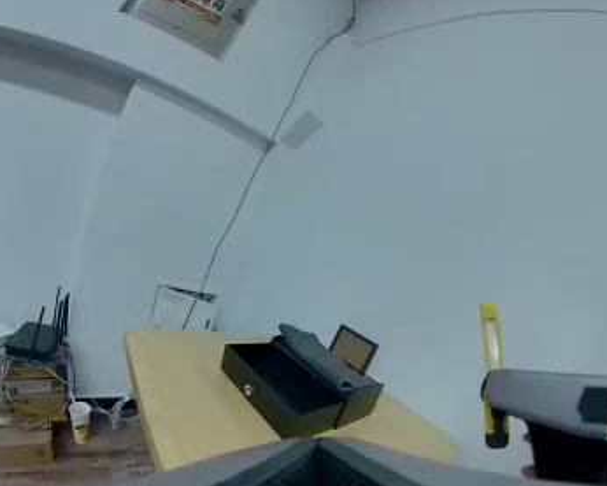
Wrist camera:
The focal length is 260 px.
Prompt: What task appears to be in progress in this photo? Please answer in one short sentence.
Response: A yellow utility knife appears to be being moved near an open black box, possibly to be put into it.

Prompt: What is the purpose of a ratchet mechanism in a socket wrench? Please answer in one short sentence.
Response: It allows the handle to turn a fastener in one direction and swing back freely without being removed from it.

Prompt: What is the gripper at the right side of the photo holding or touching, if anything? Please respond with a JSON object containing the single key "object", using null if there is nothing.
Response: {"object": "yellow utility knife"}

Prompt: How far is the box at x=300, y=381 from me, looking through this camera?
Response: about 49.8 centimetres

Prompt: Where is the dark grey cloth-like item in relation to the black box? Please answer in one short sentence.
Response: The dark grey cloth-like item is draped over the black box.

